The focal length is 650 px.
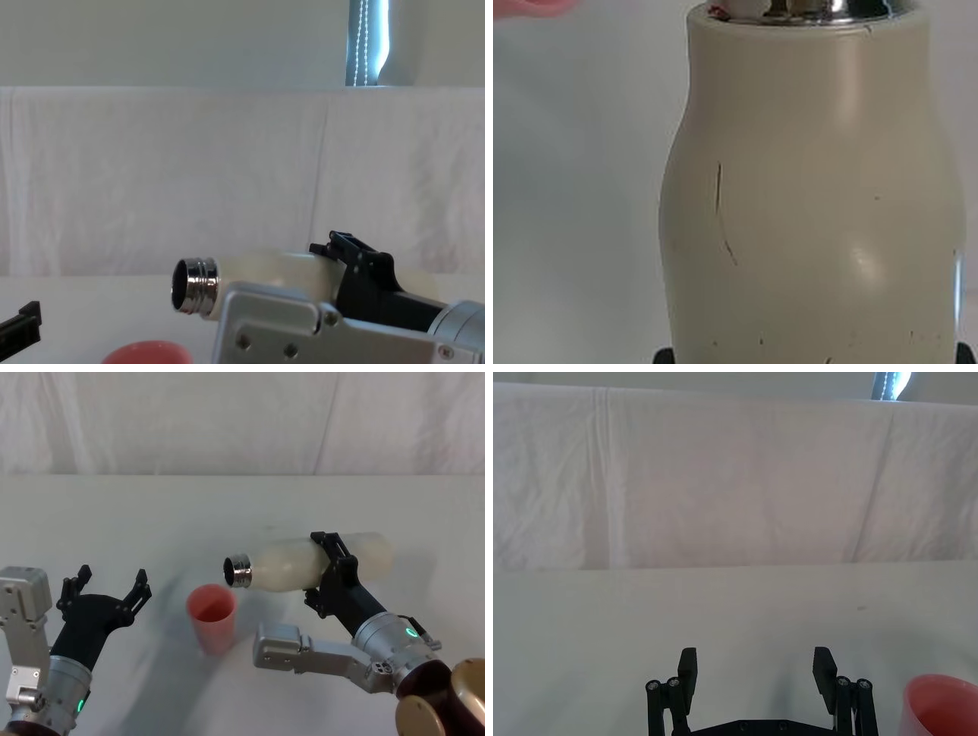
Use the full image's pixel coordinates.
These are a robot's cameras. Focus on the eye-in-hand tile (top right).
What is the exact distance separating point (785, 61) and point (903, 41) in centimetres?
2.2

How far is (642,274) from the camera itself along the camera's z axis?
0.341 meters

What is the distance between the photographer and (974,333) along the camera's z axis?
0.545 metres

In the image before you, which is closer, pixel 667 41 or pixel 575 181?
pixel 575 181

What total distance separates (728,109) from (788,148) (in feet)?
0.045

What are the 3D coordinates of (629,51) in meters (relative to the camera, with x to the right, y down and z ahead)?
(-0.060, -0.075, 0.375)

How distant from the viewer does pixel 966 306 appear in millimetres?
546

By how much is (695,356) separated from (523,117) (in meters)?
0.160

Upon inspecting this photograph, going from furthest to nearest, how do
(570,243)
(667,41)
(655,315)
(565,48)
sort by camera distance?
(667,41) → (655,315) → (565,48) → (570,243)

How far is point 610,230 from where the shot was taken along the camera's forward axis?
31.8 centimetres

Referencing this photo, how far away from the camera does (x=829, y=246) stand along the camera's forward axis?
4.69 inches

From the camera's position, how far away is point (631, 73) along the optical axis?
0.372m

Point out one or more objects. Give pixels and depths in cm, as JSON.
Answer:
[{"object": "thermos", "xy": [816, 248], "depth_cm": 11.9}]

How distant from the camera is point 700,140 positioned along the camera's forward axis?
12.7 centimetres

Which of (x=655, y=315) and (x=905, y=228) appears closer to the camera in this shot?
(x=905, y=228)

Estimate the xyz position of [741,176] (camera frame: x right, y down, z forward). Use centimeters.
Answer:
(0.1, -0.1, 12.1)

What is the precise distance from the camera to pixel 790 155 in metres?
0.117

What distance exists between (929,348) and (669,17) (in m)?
0.354
